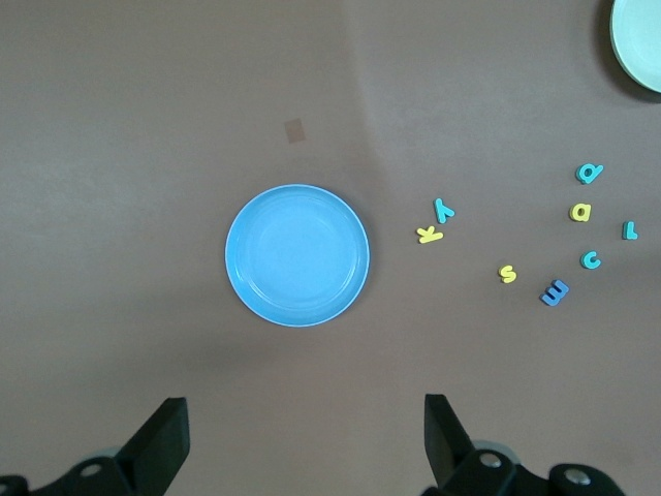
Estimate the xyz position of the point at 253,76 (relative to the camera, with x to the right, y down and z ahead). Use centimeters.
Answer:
(-10.9, -23.8, 54.0)

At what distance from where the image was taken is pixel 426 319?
1.931 feet

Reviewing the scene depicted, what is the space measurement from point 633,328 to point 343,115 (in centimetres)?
52.9

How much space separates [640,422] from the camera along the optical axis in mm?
611

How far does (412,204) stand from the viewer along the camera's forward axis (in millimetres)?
565

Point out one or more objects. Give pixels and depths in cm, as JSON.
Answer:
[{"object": "blue plate", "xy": [298, 255], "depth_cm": 57.0}]

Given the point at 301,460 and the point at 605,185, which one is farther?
the point at 301,460

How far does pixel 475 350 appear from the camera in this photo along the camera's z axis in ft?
1.95

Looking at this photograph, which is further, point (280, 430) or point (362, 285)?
point (280, 430)

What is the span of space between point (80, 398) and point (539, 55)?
0.83 meters

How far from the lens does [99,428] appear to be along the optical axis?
610 millimetres

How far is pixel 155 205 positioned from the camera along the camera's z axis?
0.56 meters

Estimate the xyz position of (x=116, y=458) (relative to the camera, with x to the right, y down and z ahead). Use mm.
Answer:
(-62, 59, 113)

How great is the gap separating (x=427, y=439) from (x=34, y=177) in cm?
63.8

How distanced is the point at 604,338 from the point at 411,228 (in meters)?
0.34

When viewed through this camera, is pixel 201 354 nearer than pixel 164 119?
No

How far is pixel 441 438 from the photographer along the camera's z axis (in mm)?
123

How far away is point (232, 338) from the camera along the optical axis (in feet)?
1.94
